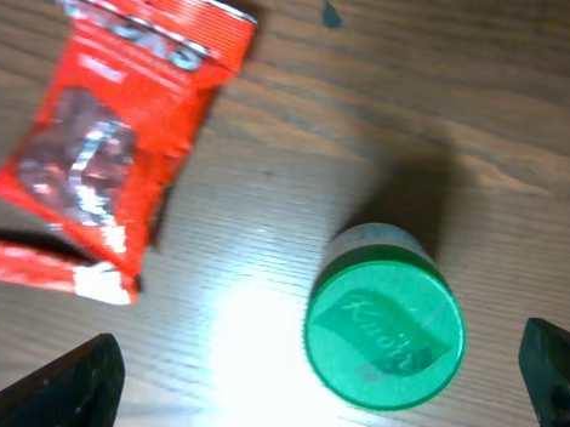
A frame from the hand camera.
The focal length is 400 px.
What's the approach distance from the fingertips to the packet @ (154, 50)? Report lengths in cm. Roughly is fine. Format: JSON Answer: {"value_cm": 15}
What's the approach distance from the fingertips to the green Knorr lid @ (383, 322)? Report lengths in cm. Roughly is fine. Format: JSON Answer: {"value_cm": 5}
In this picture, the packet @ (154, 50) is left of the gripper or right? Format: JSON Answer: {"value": "left"}
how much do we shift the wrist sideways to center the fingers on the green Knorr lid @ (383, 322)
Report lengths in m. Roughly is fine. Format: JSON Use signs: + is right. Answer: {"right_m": 0.03}
